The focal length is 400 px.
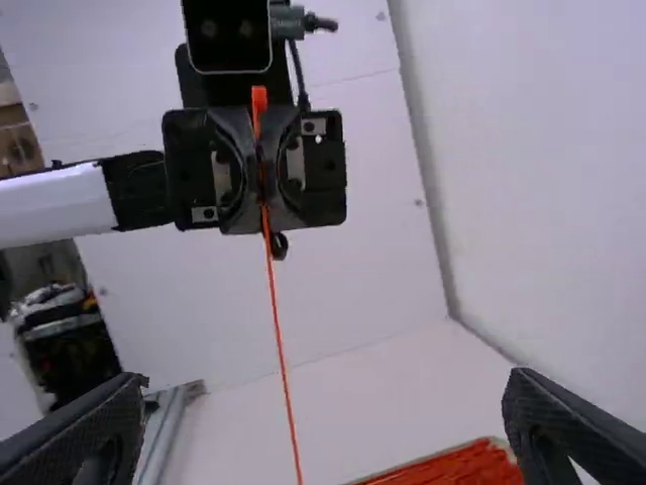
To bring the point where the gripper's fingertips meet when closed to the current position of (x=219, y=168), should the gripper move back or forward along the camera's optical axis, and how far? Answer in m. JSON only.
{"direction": "forward", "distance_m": 0.117}

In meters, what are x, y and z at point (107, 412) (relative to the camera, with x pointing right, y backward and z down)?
(-0.044, -0.079, 0.034)

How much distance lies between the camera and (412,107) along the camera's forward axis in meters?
0.921

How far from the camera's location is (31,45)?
29.93 inches

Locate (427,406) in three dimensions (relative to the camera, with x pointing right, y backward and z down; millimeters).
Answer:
(181, -693, 280)

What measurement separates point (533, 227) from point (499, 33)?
0.991ft

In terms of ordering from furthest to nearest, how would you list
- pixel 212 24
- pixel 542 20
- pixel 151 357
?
1. pixel 151 357
2. pixel 542 20
3. pixel 212 24

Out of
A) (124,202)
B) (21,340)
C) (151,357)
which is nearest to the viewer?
(124,202)

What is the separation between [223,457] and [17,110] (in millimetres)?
2719

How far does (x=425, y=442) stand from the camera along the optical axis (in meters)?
0.612

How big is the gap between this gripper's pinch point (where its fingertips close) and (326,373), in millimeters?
832

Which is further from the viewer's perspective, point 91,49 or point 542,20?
point 91,49

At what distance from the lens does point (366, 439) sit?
65.1 cm

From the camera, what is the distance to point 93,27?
0.769m

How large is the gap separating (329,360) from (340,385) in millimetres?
122

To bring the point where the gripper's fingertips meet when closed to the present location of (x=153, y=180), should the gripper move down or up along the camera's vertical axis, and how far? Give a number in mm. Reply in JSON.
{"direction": "up", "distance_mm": 83}

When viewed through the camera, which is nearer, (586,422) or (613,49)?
(586,422)

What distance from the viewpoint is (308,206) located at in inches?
8.88

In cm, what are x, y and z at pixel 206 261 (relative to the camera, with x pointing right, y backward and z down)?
(-26.1, -87.6, 3.1)

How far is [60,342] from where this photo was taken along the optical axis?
5.643 feet

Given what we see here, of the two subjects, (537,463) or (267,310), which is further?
(267,310)

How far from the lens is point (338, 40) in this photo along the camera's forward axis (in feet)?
2.776

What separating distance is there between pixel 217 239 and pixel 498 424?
64.0 cm

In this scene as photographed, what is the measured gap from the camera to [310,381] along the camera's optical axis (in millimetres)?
871

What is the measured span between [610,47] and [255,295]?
0.746 metres

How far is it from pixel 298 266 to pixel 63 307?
133.0cm

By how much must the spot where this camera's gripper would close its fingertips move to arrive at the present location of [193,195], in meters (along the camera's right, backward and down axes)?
(-0.076, -0.131, -0.064)
